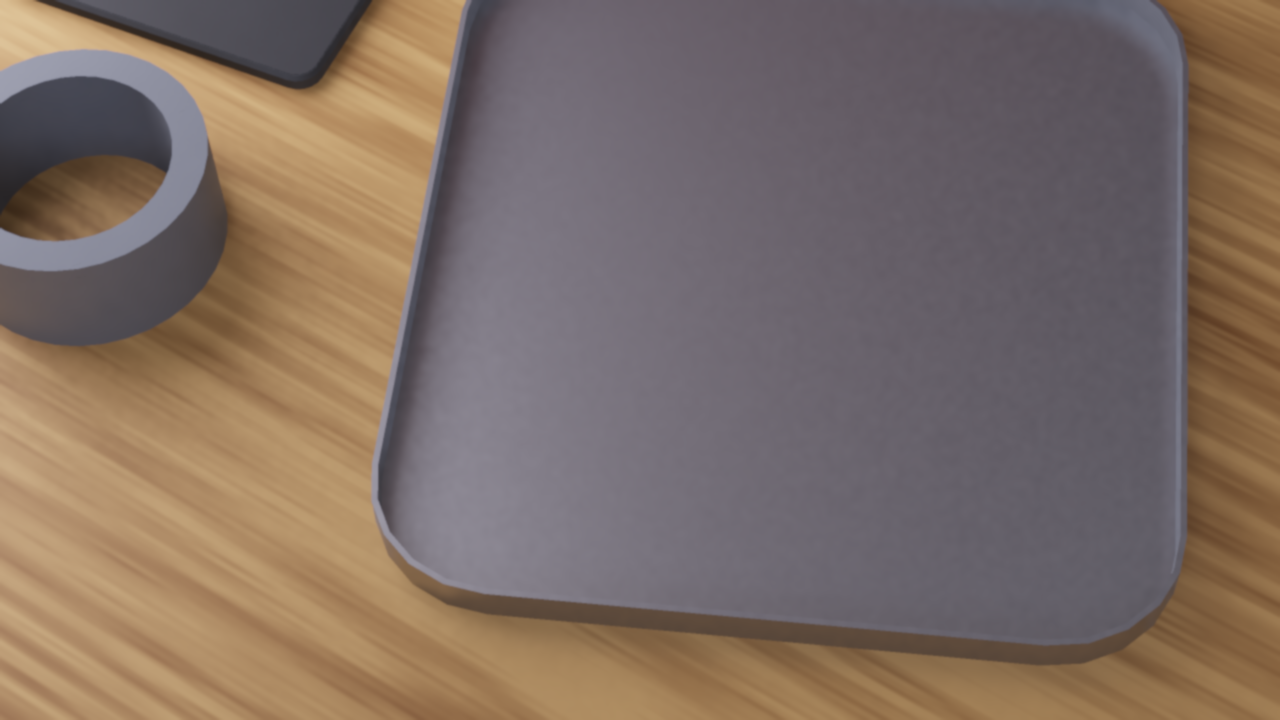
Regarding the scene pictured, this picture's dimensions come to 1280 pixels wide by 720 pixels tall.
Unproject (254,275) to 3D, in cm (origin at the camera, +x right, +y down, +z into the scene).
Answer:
(-14.5, -3.2, 99.7)

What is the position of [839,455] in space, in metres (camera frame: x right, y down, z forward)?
(0.071, 0.034, 0.944)

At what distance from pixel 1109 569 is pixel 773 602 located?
117mm

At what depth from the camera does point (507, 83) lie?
1.041 meters

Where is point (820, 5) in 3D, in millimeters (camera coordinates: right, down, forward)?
(72, -141, 1060)

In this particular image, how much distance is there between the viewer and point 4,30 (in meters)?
1.065

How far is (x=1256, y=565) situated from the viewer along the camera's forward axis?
920 mm

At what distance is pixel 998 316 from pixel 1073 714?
0.160 m

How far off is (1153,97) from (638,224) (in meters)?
0.208

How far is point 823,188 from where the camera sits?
1.010 m

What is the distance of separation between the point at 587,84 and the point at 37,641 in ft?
0.998

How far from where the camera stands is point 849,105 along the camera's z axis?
3.384 ft

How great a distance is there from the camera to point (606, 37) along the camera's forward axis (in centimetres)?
105.3

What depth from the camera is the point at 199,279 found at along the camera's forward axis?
98.8cm

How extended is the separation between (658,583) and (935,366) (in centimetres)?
13.4

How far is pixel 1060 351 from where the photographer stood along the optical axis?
967mm

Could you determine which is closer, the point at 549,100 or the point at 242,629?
the point at 242,629

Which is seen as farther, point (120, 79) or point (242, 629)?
point (120, 79)

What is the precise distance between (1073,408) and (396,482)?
0.798 feet

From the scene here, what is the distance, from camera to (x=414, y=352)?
972mm
